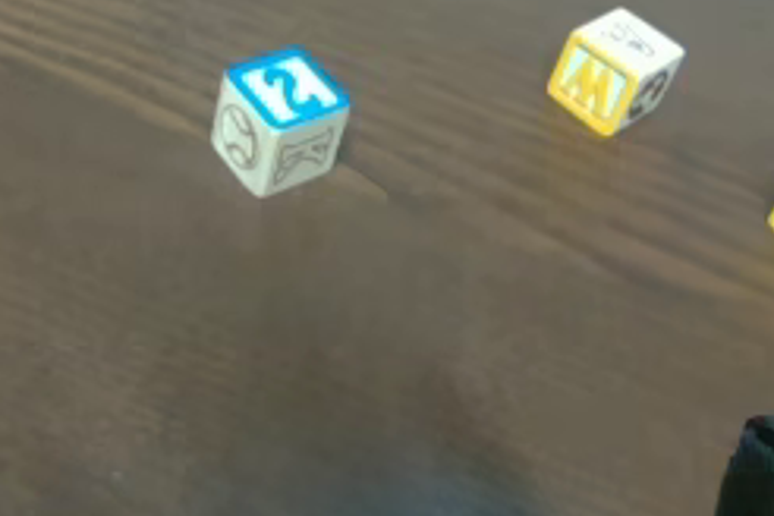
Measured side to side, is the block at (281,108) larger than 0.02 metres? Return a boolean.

True

